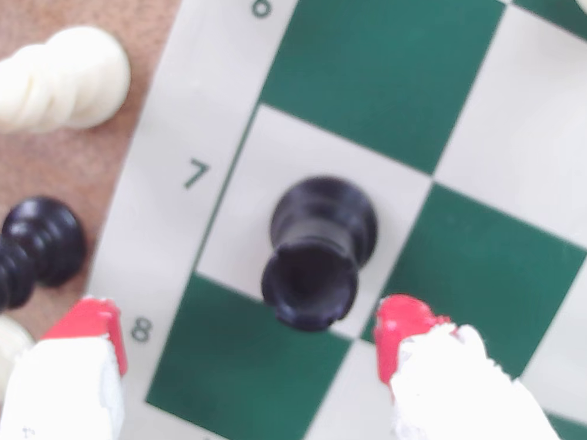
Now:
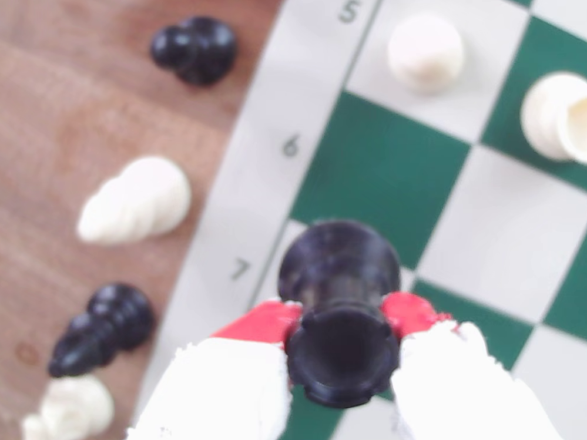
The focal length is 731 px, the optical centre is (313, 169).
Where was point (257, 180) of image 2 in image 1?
[216, 51]
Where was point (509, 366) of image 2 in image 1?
[551, 305]
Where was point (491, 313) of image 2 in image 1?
[534, 232]
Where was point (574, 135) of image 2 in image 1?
out of view
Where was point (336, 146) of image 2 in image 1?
[323, 4]
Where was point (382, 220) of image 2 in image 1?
[386, 103]
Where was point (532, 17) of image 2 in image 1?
out of view
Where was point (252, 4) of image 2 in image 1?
out of view
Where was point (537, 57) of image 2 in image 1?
out of view
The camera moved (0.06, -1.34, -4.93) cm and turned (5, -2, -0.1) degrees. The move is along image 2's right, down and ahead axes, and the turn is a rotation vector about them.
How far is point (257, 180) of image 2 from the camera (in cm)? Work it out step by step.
In image 1: (216, 51)
Lens distortion: small
Corrected for the turn = (216, 51) rotated by (-5, 2, 0.1) degrees = (243, 116)
Disparity in y = 116 − 180 = -64 px
Pixels from centre = 116 − 169 = -53 px
Depth = (focal length × move down − pixels from centre × move ahead) / disparity = (731 × (-1.34) − (-53) × (-4.93)) / (-64) = (-979.54 − 261.29) / (-64) = -1240.83 / (-64) = 19.4 cm
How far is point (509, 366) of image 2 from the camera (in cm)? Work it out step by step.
In image 1: (551, 305)
Lens distortion: too large to triangulate
Estimated depth ≈ 18.6 cm
